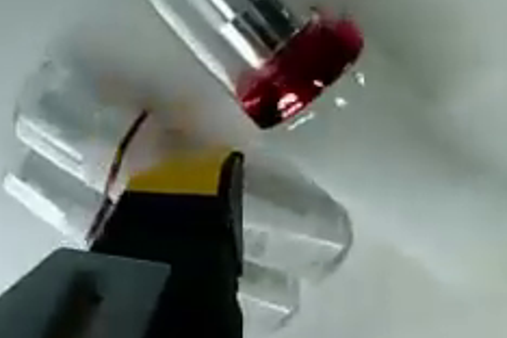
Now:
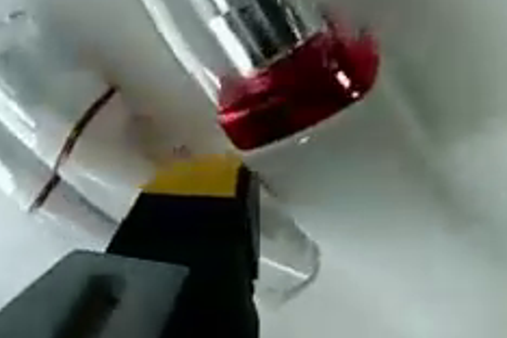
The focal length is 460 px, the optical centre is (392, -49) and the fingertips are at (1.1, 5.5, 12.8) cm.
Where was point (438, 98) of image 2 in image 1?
[423, 62]
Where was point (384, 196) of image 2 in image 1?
[394, 158]
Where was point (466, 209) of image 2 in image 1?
[471, 159]
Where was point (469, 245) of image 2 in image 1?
[481, 195]
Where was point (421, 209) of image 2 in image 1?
[430, 166]
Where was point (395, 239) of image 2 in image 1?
[412, 198]
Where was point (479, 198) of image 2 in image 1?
[480, 148]
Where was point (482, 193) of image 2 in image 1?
[481, 143]
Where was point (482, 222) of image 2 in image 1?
[488, 171]
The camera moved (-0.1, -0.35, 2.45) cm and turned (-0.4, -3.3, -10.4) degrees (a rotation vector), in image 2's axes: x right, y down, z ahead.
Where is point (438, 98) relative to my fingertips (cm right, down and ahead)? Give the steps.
In image 1: (423, 62)
Lens distortion: small
Without the rotation = (423, 62) rotated by (0.4, 3.3, 10.4) degrees = (429, 65)
Parallax in y = 65 - 98 = -33 px
Pixels from centre = 65 - (-49) = 114 px
Depth = (focal length * move down - pixels from centre * move ahead) / parallax = (460 * (-0.35) - 114 * 2.45) / (-33) = (-161 - 279.3) / (-33) = -440.3 / (-33) = 13.3 cm
Right of the camera: about 1.4 cm
Down from the camera: about 4.4 cm
Offset = (right, down, depth) - fingertips = (1.4, 4.4, 13.3) - (1.1, 5.5, 12.8) = (0.3, -1.1, 0.5) cm
Between the fingers? maybe
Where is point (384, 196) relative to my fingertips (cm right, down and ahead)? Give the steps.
In image 1: (394, 158)
Lens distortion: too large to triangulate
Depth: about 13.4 cm
Right of the camera: about -0.3 cm
Down from the camera: about 7.9 cm
Offset = (right, down, depth) - fingertips = (-0.3, 7.9, 13.4) - (1.1, 5.5, 12.8) = (-1.4, 2.4, 0.6) cm
Between the fingers? no
